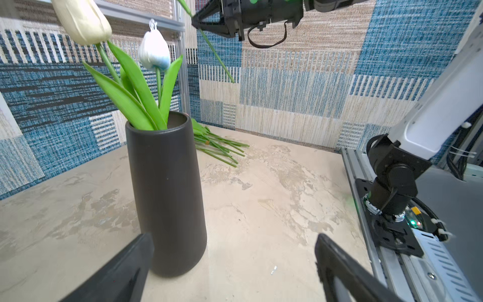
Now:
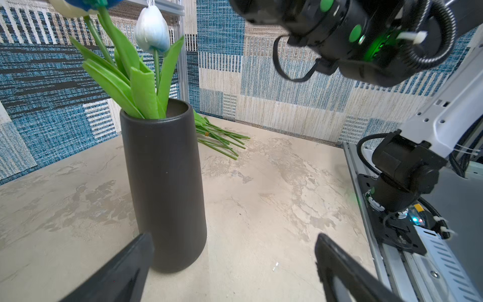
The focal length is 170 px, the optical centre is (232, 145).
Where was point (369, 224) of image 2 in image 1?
[367, 228]
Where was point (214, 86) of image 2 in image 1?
[214, 96]
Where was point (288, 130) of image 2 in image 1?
[287, 138]
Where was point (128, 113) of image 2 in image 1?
[133, 125]
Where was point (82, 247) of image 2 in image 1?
[88, 253]
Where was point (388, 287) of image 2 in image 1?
[386, 288]
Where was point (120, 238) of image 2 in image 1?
[123, 244]
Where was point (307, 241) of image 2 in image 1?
[305, 245]
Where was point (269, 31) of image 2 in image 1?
[265, 43]
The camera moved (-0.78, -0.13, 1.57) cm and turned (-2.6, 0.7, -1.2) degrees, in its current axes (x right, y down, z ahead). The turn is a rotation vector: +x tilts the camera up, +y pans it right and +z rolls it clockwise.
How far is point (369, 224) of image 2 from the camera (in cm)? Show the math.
Match in image 1: (367, 228)
Lens distortion: small, but non-square pixels can throw off triangulation
Depth by eye: about 33.4 cm
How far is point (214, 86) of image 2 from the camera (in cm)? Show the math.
Match in image 1: (214, 96)
Lens distortion: small
Without the rotation = (214, 96) rotated by (2.6, -0.7, 1.2) degrees = (213, 87)
Parallax in x = 213 - 214 = -1 px, too small to triangulate
Depth by eye: about 78.2 cm
